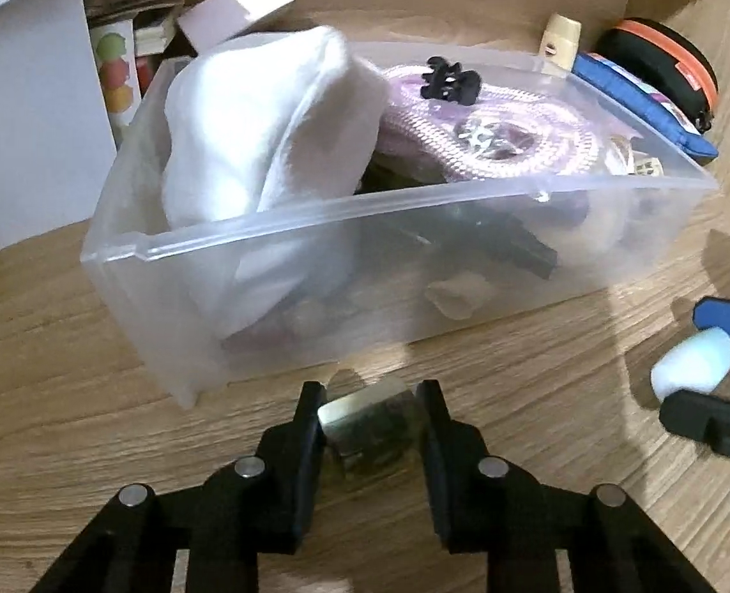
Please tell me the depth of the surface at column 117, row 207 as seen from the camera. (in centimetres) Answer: 8.3 centimetres
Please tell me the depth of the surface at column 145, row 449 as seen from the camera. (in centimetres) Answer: 11.7 centimetres
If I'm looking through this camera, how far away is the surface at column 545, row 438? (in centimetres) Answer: 12.9 centimetres
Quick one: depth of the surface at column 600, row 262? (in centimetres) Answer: 15.5 centimetres
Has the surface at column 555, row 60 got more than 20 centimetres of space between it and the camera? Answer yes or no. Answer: yes
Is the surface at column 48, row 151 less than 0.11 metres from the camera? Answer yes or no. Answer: no
